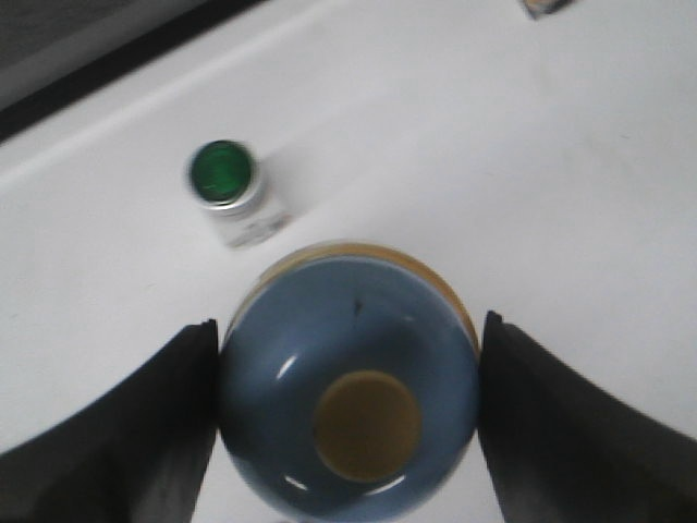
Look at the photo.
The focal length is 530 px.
Prompt: what depth is the point at (288, 150) at
Response: Around 28.5cm.

Prompt: Which sits in front relative to the camera, the point at (186, 62) or the point at (410, 330)?
Response: The point at (410, 330).

Prompt: Can you tell how far the point at (148, 368) is from the camera?
Response: Around 9.4cm.

Prompt: How far is the point at (47, 420) from me, looking through this camera?
Response: Around 25.3cm.

Prompt: Tell me the distance from the camera to the point at (279, 130).
Response: Around 28.6cm.

Prompt: The point at (381, 315) is how far from the camera?
Response: Around 9.8cm.

Prompt: How far off is the point at (148, 368) from the point at (381, 315)?
Response: Around 4.2cm.

